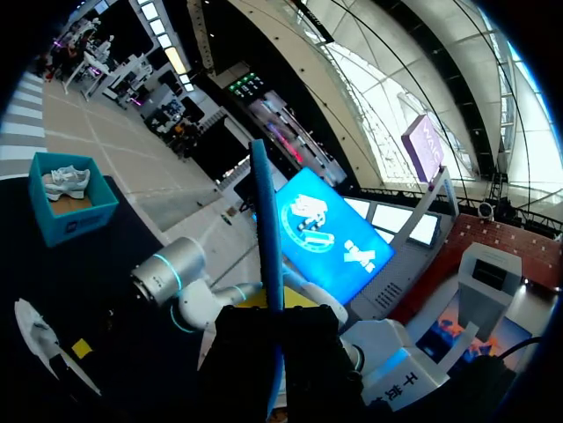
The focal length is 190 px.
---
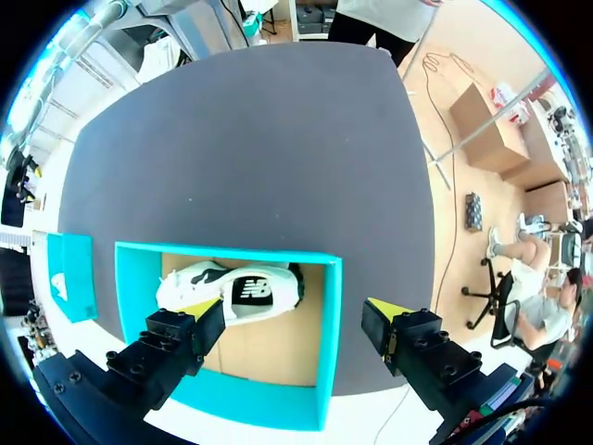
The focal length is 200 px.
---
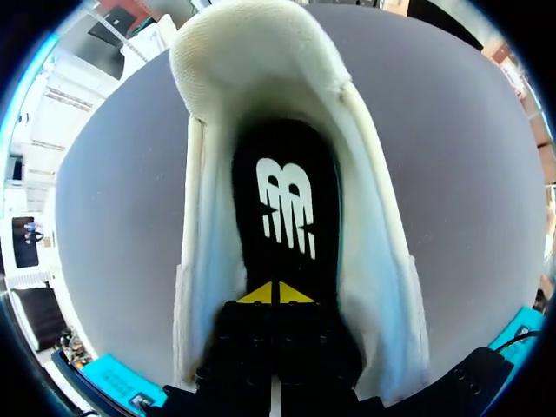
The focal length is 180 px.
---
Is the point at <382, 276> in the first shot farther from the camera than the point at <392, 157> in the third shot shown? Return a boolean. True
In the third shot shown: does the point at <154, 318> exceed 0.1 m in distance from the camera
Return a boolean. True
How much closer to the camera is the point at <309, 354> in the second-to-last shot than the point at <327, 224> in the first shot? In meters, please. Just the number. 1.10
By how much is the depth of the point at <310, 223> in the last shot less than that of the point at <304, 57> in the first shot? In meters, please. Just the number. 4.28
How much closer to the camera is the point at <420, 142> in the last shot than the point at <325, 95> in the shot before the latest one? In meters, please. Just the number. 0.26
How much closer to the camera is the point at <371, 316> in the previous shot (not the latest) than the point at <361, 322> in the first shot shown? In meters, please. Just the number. 0.38
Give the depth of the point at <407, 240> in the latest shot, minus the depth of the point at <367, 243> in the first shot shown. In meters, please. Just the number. -1.18
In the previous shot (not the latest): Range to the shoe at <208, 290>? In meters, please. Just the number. 0.26
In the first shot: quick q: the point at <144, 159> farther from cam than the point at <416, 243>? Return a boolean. True
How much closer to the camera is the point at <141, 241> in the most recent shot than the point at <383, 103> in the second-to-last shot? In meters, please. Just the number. 0.20
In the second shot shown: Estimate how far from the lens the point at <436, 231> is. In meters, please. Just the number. 1.05
